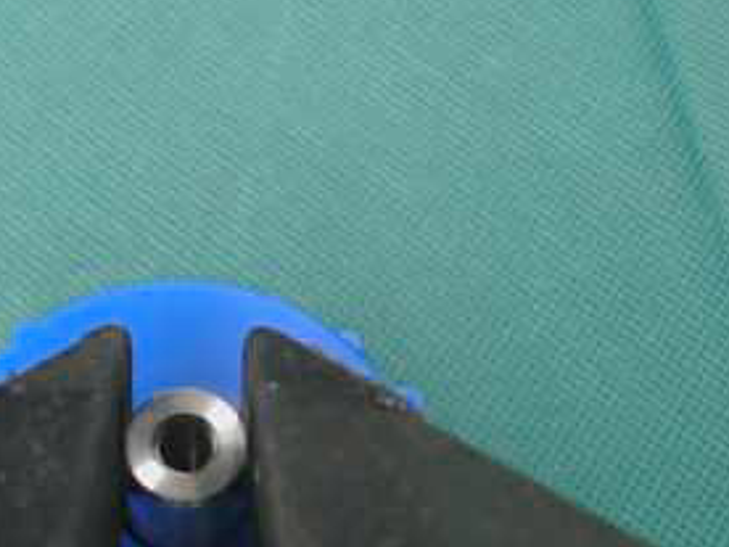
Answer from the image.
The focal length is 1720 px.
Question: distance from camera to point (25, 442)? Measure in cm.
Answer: I'd estimate 11.8 centimetres.

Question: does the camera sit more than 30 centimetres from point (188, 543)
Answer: no

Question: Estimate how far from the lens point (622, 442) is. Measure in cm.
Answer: 22.6 centimetres, roughly.

